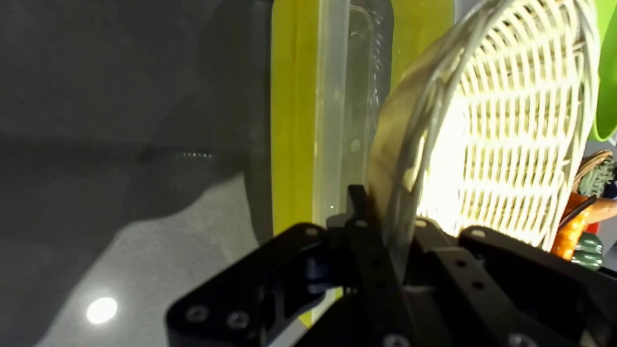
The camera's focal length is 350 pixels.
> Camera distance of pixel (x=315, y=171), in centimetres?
18 cm
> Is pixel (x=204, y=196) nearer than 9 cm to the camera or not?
No
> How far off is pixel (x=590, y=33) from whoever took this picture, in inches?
6 in
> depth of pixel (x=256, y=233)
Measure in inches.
9 in
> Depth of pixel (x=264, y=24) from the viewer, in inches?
8 in
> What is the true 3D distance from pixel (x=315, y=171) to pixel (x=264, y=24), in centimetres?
9 cm
